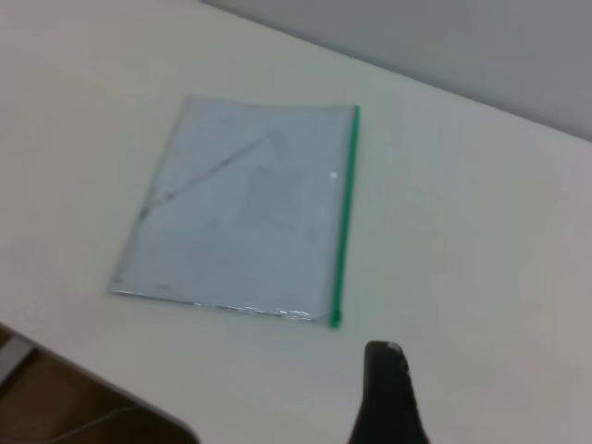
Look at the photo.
Question: Work out whether point (258, 355) or point (261, 194) is the more distant one.
Answer: Point (261, 194) is the more distant one.

Question: how far apart point (230, 16) and point (547, 166)
I need it in mm. A rough figure will do.
Answer: ~512 mm

Question: How far is point (547, 166) from where the picture was taken? I need it in mm. A rough figure will do.
Answer: Roughly 718 mm from the viewpoint.

Question: Work out how far point (203, 252) is from the camera's viewpoint. I need it in mm. A rough figure will do.
Answer: 607 mm from the camera.

Question: Say how far point (185, 138) is from point (258, 355). I need it in mm. A rough figure will do.
Answer: They're about 308 mm apart.

Question: How far are point (181, 246) and point (261, 194) from each other? I need it in mm. A rough figure will do.
Answer: The distance is about 115 mm.

Question: Along the viewing direction, how far away is point (230, 16)? I need it in mm. A rough figure will do.
Answer: Its depth is about 877 mm.

Question: Looking at this photo, is point (185, 138) farther from the camera than point (181, 246)?
Answer: yes

